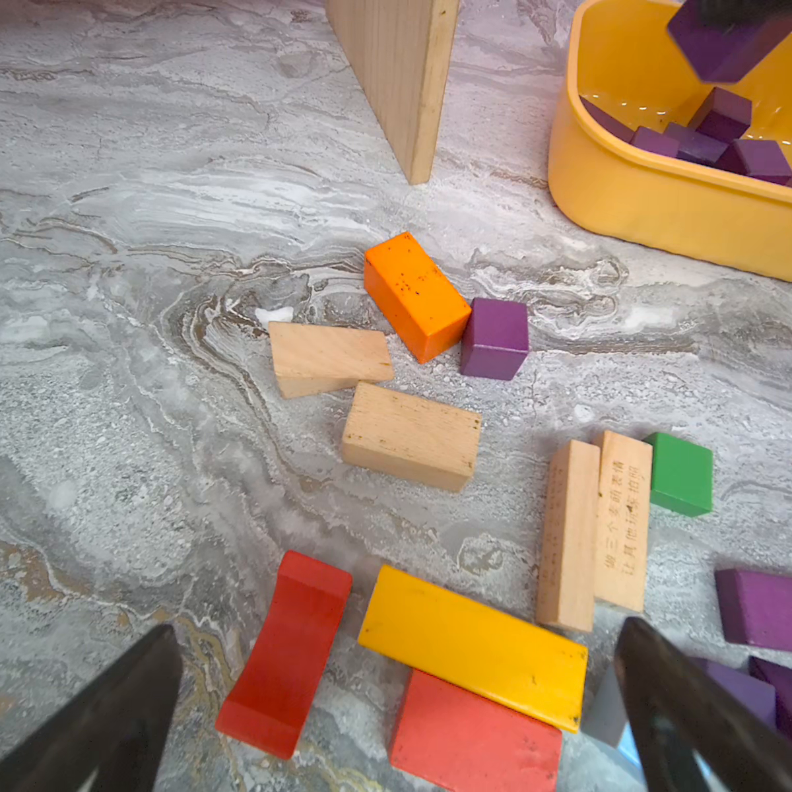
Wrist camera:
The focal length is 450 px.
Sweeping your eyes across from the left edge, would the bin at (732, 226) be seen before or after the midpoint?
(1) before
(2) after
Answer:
(2) after
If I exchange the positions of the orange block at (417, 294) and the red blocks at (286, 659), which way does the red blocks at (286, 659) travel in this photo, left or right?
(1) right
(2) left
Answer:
(1) right
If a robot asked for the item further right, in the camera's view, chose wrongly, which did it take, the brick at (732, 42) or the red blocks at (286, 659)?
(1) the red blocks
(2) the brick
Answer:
(1) the red blocks
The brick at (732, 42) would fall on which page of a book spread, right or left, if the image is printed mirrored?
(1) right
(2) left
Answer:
(2) left
